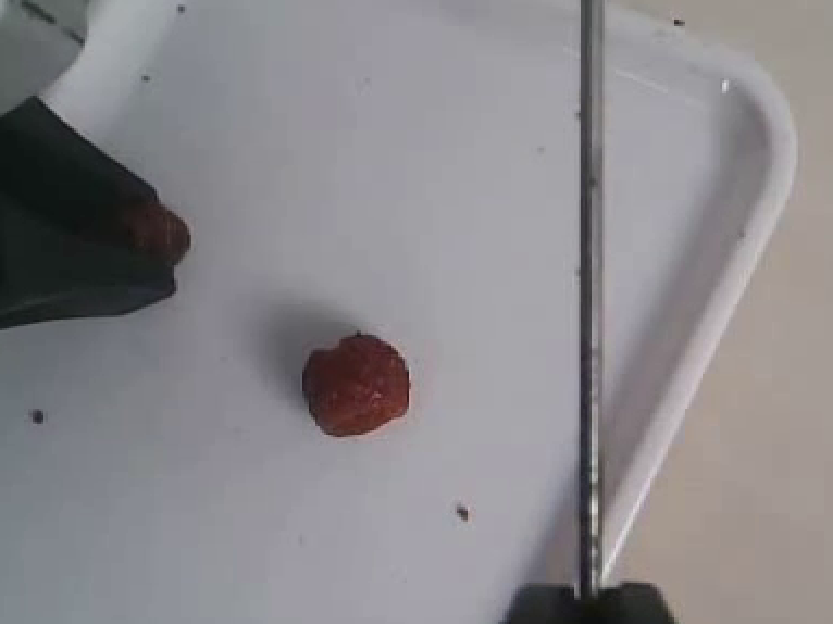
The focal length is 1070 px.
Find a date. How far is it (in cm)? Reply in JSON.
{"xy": [357, 383], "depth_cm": 24.9}
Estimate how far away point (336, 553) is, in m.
0.26
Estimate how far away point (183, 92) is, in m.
0.29
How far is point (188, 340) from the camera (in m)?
0.28
